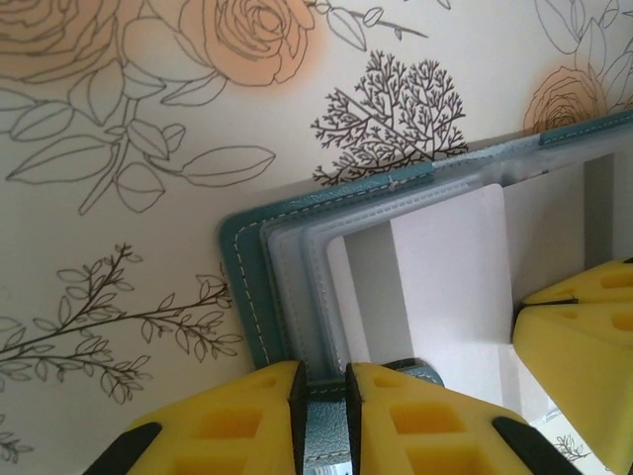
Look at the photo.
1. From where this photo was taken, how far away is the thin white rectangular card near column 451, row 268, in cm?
Maybe 10.4 centimetres.
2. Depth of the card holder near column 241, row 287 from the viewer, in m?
0.089 metres from the camera.
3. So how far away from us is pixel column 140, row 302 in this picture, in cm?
Maybe 8.3 centimetres.
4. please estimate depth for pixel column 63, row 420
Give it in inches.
I'd say 3.2 inches.
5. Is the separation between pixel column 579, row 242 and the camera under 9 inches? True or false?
True.
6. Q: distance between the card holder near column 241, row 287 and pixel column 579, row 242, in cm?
Somewhere around 10.9 centimetres.
